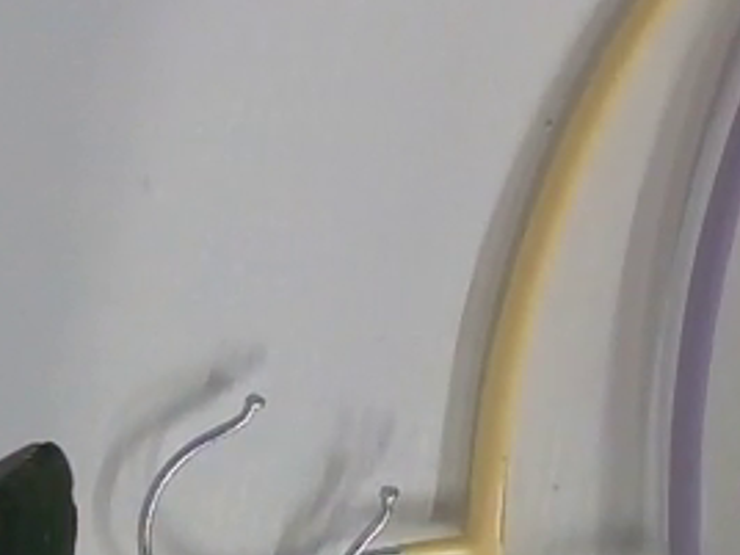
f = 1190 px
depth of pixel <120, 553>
About 27.3 cm.
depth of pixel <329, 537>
About 28.3 cm.
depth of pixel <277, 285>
About 28.2 cm.
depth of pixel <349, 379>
About 28.5 cm.
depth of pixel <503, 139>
About 29.5 cm.
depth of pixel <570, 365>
About 29.7 cm.
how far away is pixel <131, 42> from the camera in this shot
The depth is 27.7 cm.
